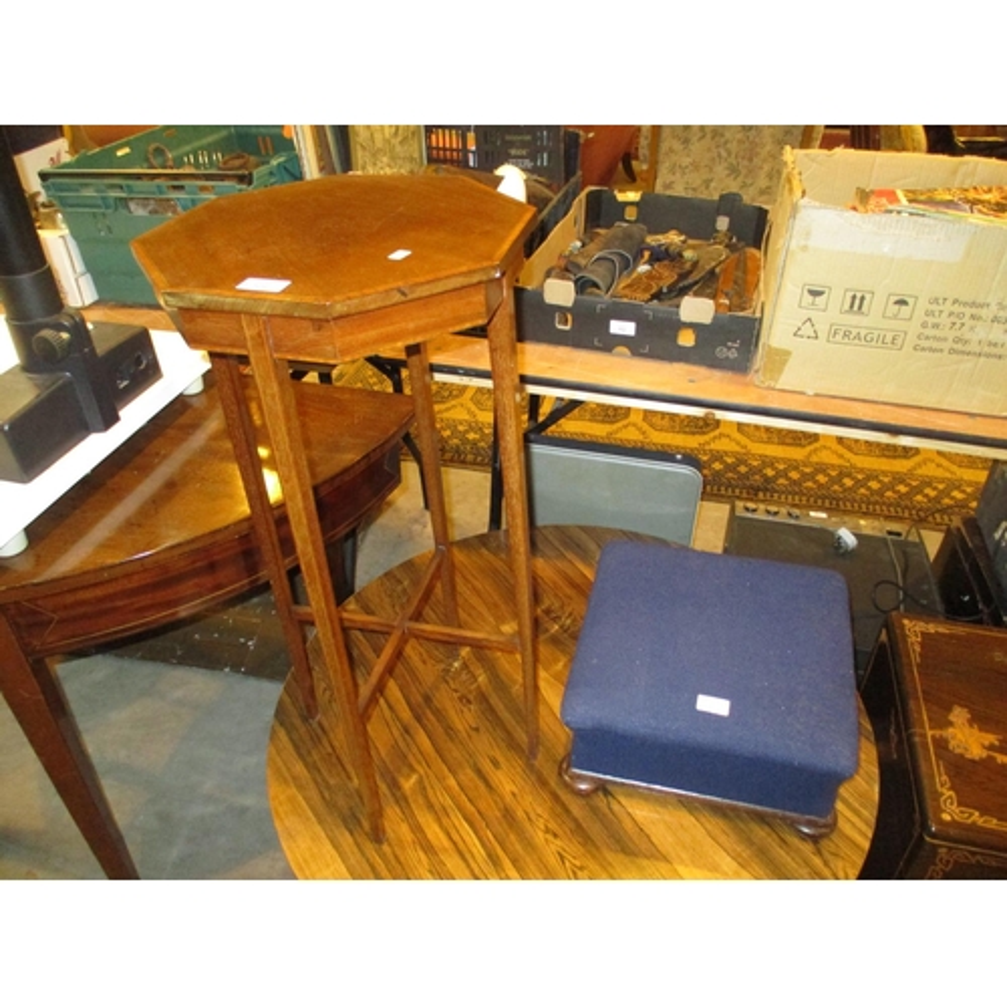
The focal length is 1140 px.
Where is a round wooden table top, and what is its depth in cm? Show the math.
Position in the image: (490, 770)
Edges: (278, 709), (871, 836)
Size in the image = √((871 − 278)² + (836 − 709)²) = 606 px
True size ≈ 86.2 cm
Depth = focal length × true size / size in the image = 1140 × 86.2 / 606 = 162.2 cm
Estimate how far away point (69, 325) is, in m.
1.558
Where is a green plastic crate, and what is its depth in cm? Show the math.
Position in the image: (158, 190)
Edges: (69, 230), (282, 131)
Size in the image = √((282 − 69)² + (230 − 131)²) = 235 px
True size ≈ 44.3 cm
Depth = focal length × true size / size in the image = 1140 × 44.3 / 235 = 214.9 cm
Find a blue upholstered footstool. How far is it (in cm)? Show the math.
Position in the image: (715, 681)
Edges: (581, 631), (856, 736)
Size in the image = √((856 − 581)² + (736 − 631)²) = 294 px
True size ≈ 40.5 cm
Depth = focal length × true size / size in the image = 1140 × 40.5 / 294 = 157.0 cm
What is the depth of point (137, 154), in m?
2.309
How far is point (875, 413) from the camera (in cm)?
186.8
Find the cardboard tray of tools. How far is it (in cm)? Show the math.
Position in the image: (637, 317)
Edges: (518, 286), (756, 293)
Size in the image = √((756 − 518)² + (293 − 286)²) = 238 px
True size ≈ 41.9 cm
Depth = focal length × true size / size in the image = 1140 × 41.9 / 238 = 200.7 cm
